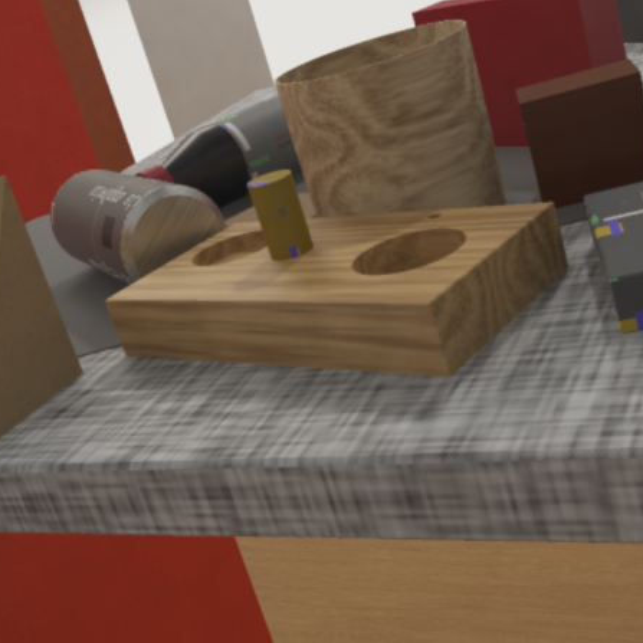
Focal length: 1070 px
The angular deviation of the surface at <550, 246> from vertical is 0 deg.
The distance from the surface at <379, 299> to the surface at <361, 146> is 116 mm.
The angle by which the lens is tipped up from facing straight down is 70 deg.
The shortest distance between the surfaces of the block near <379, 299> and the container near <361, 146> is 8 mm.
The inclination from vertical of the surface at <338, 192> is 1 deg.
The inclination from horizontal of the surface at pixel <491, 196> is 88 deg.
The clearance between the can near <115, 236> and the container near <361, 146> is 42 mm.
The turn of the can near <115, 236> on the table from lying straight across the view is 60 deg.
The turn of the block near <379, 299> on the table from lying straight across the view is 38 deg.
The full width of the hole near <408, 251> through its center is 42 mm.
